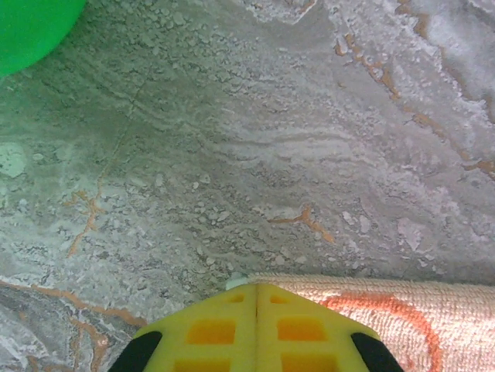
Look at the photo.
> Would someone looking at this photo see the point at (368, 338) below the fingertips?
Yes.
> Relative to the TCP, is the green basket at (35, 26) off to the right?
No
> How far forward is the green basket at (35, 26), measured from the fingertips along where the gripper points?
To be level with the green basket at (35, 26), the gripper must still advance 2.3 centimetres.
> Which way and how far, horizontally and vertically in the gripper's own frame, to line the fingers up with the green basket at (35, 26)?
The alignment correction needed for the green basket at (35, 26) in the end effector's frame is 6.0 centimetres left and 7.6 centimetres up.
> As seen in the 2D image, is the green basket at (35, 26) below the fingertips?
No.
